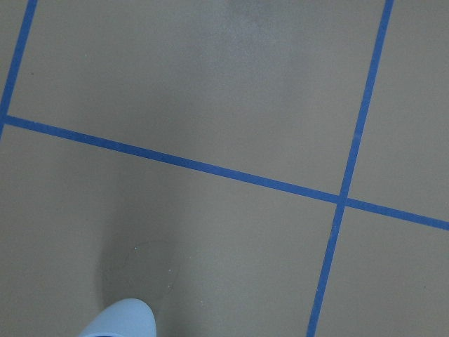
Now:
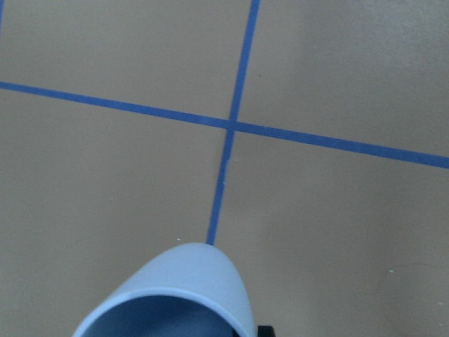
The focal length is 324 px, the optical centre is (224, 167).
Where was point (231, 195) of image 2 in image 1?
out of view
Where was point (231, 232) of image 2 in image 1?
out of view
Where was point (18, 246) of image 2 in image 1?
out of view
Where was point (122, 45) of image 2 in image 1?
out of view
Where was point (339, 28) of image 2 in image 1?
[90, 26]
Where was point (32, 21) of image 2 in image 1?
out of view
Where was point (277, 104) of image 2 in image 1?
[27, 87]
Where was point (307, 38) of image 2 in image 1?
[60, 30]
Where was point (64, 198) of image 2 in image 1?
out of view
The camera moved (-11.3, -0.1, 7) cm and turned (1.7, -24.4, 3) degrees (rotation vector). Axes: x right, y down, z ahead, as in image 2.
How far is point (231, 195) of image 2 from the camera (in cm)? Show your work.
Match in image 1: out of view, so can't triangulate
Estimated depth ≈ 37.4 cm
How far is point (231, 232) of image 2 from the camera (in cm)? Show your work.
Match in image 1: out of view, so can't triangulate
Estimated depth ≈ 37.2 cm
